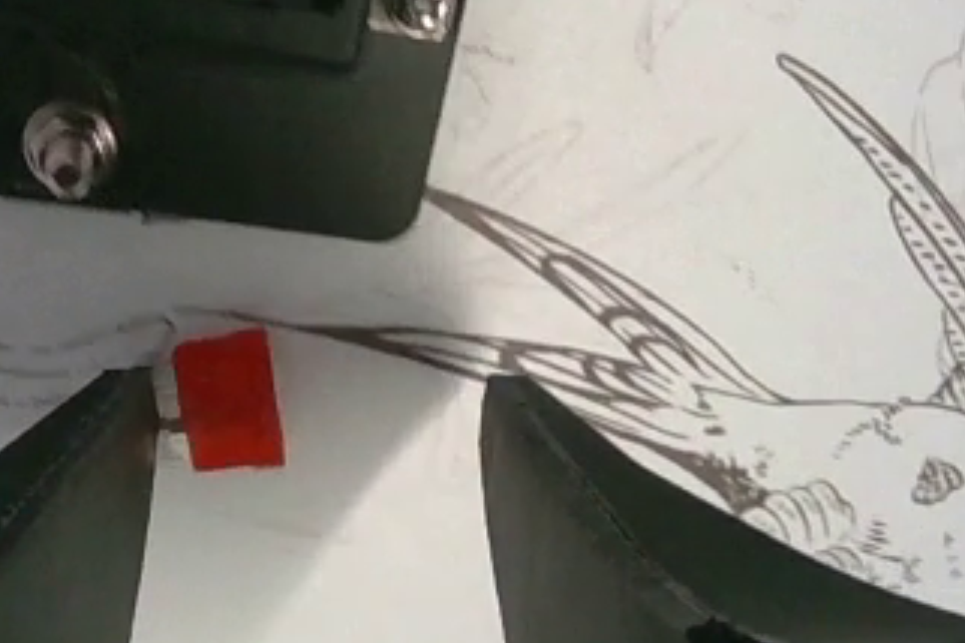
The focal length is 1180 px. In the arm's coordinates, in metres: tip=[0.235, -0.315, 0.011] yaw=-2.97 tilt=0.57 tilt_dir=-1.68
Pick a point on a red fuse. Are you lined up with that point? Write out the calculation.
Red fuse: at (223, 377)
Spot straight below the gripper: (270, 384)
Offset right in the picture ~ -0.006 m
Offset up in the picture ~ 0.001 m
Picture right, in the arm's axes = (cos(yaw), sin(yaw)) = (cos(-2.97), sin(-2.97)) = (-0.985, -0.171)
Picture up, in the arm's axes = (-sin(yaw), cos(yaw)) = (0.171, -0.985)
Move = offset right * picture right + offset up * picture up = -0.006 * (-0.985, -0.171) + 0.001 * (0.171, -0.985) = (0.006, 0.000) m
New position = tip + move = (0.235, -0.315) + (0.006, 0.000) = (0.241, -0.315) m
Distance to move = sqrt(0.006**2 + 0.000**2) = 0.006 m
Lined up (within 0.02 m)? 0.006 < 0.02, so yes
